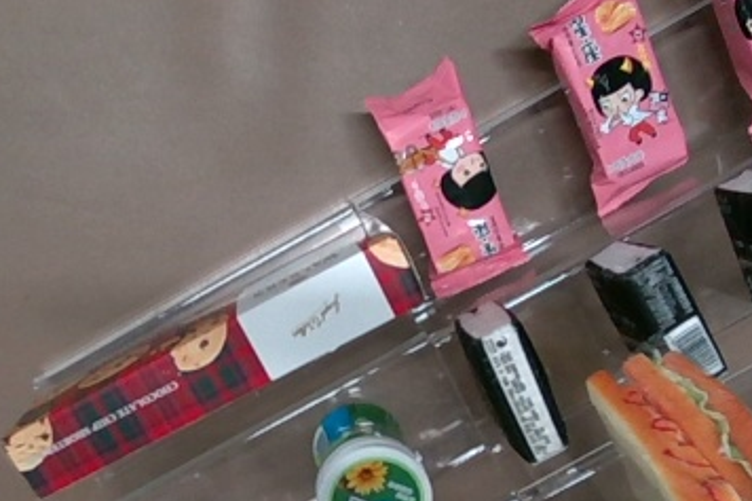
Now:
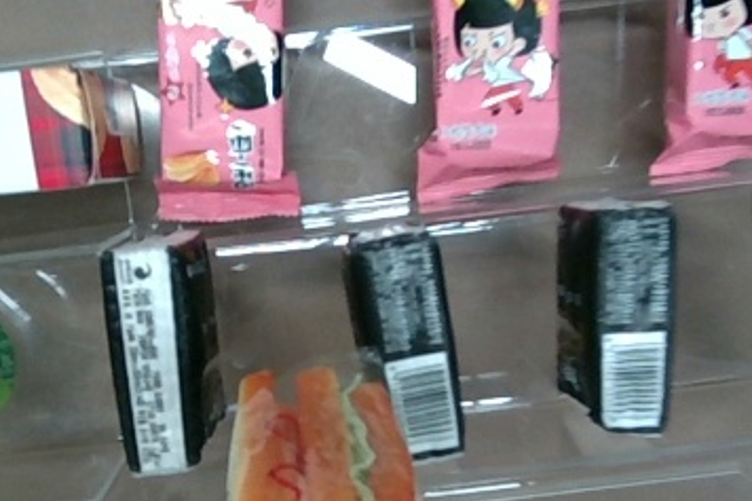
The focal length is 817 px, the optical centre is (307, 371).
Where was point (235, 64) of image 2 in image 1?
[461, 183]
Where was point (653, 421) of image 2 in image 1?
out of view
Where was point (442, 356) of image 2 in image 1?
[695, 318]
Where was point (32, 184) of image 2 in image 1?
[390, 315]
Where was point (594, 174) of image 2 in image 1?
[699, 141]
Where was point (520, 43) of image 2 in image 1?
[639, 92]
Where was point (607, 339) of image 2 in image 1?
out of view
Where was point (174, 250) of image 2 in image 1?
[514, 322]
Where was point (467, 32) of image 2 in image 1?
[603, 100]
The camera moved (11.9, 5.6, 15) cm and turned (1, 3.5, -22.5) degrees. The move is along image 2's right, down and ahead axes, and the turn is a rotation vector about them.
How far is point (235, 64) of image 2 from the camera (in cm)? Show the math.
Same point in image 1: (461, 183)
Lens distortion: small
Corrected for the turn = (461, 183) rotated by (-1, -3.5, 22.5) degrees = (467, 262)
Shift in x = 467 - 235 = 232 px
Pixels from centre = 467 - 307 = 160 px
Depth = (focal length * move right - pixels from centre * move ahead) / shift = (817 * 11.9 - 160 * 15) / 232 = (9722.3 - 2400) / 232 = 7322.3 / 232 = 31.6 cm
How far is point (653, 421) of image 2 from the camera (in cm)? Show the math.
Same point in image 1: out of view, so can't triangulate
Depth ~ 26.5 cm
